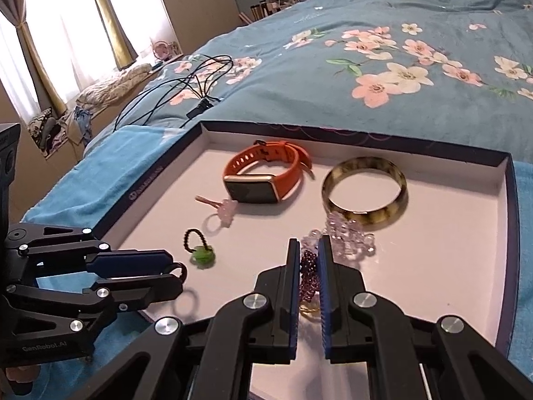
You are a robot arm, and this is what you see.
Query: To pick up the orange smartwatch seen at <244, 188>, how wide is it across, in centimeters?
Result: 6.6 cm
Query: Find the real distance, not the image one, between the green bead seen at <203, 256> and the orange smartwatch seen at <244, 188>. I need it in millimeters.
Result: 60 mm
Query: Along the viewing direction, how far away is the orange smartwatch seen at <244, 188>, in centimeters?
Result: 21.1 cm
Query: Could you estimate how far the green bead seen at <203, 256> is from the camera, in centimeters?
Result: 18.3 cm
